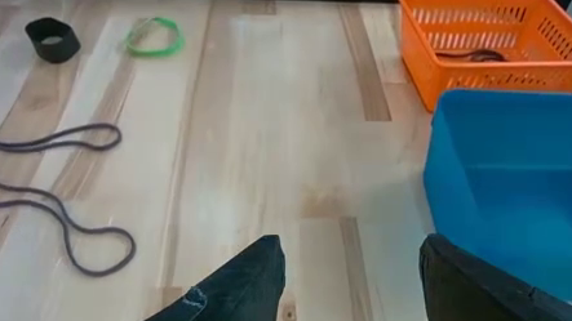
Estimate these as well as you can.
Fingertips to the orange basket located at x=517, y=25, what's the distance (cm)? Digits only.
39.7
